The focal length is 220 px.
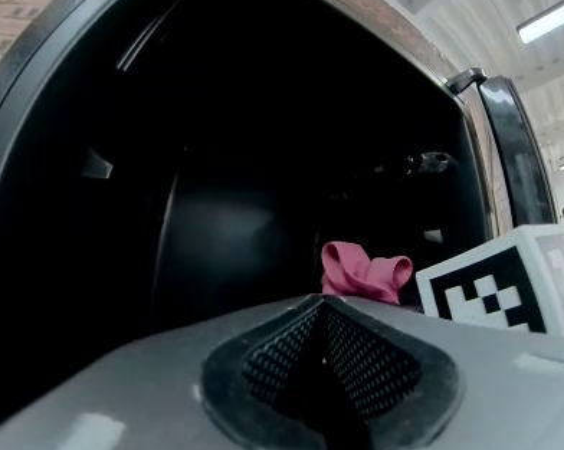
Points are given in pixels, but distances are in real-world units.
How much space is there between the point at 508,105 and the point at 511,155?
65mm

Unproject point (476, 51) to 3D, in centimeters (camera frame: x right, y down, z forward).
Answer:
(186.8, -167.4, 116.3)

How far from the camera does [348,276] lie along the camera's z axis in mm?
197

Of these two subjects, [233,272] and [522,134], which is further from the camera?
[233,272]

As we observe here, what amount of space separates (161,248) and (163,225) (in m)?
0.036

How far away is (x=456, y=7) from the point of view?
86.2cm

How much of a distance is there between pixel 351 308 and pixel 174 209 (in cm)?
33.4

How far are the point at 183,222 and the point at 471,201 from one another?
0.402 meters

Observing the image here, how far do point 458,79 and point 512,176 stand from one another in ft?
0.472

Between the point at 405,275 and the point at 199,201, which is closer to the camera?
the point at 405,275

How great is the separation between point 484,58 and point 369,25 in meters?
2.687

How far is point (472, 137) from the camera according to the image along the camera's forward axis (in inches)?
6.97

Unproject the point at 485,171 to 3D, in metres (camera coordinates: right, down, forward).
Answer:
(0.225, -0.052, 0.172)

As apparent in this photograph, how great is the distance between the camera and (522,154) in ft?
0.423

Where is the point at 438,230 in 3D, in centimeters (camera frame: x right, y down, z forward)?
(17.3, 1.2, 20.7)

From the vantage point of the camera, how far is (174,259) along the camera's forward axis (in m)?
0.344

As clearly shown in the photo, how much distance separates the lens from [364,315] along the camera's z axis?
0.086m

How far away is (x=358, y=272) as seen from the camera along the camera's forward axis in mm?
204

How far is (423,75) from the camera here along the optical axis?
0.157m

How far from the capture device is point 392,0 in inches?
35.36
